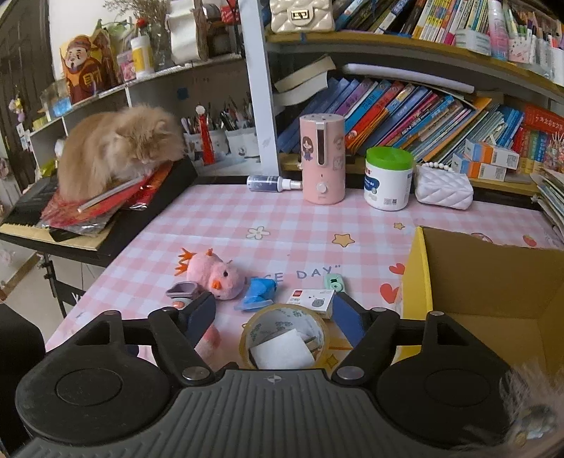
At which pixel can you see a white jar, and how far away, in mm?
[388, 180], 427 mm

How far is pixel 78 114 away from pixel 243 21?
759 mm

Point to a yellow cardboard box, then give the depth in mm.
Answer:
(494, 299), 228 mm

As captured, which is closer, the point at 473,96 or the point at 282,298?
the point at 282,298

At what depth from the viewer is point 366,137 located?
21.52 inches

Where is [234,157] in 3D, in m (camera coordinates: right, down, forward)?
(-0.109, -0.228, 0.751)

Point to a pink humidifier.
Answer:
[323, 159]

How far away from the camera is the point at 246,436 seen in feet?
0.12

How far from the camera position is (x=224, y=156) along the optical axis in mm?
744

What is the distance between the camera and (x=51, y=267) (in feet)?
3.12

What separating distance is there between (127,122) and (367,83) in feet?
1.75

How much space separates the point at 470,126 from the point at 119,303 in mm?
797

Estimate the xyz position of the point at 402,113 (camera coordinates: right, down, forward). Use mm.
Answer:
(297, -275, 503)

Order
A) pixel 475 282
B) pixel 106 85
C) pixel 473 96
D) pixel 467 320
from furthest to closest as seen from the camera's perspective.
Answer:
pixel 106 85 → pixel 473 96 → pixel 467 320 → pixel 475 282

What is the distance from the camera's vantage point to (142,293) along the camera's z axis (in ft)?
1.16

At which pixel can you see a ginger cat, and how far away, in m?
(120, 148), 0.489 m

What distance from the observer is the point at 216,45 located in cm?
51.1

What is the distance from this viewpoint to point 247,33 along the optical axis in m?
0.41

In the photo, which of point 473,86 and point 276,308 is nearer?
point 276,308

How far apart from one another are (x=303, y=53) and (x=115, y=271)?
59.8cm

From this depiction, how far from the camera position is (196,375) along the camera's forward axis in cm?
5.6

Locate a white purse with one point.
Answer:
(442, 189)

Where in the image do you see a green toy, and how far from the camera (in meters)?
(335, 282), 0.318 meters
